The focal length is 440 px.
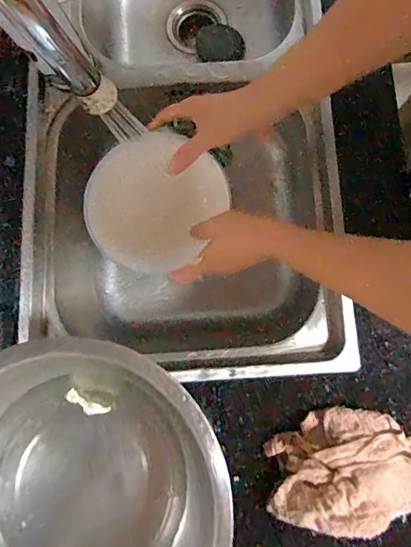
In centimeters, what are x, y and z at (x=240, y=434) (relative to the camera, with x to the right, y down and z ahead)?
(4.3, 17.2, 54.5)

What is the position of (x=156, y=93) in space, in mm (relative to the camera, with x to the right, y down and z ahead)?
(-65, -246, 569)

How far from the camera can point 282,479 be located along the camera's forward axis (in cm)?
52.1

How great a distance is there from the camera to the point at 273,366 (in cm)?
54.9

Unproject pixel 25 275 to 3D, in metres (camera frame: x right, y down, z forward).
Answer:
(-0.220, -0.006, 0.583)

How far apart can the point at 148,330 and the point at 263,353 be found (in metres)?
0.21

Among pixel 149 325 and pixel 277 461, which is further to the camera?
pixel 149 325

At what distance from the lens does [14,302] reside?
22.68 inches

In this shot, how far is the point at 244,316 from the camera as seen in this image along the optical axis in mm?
685

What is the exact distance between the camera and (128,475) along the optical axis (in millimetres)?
576

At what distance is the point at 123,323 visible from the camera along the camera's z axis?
2.361 feet

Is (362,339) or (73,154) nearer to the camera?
(362,339)

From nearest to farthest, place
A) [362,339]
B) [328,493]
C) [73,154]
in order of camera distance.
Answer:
[328,493] < [362,339] < [73,154]

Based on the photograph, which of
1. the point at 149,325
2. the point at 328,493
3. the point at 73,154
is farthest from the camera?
the point at 149,325

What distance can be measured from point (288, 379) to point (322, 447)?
7.4 cm

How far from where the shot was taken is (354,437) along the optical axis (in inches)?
19.90

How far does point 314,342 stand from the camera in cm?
56.0

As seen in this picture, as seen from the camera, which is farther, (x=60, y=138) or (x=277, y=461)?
(x=60, y=138)

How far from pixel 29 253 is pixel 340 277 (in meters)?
0.39

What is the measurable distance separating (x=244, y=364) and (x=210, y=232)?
6.51 inches

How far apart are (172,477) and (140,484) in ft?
0.14

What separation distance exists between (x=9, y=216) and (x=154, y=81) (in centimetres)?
25.6

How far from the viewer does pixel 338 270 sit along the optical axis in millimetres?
439
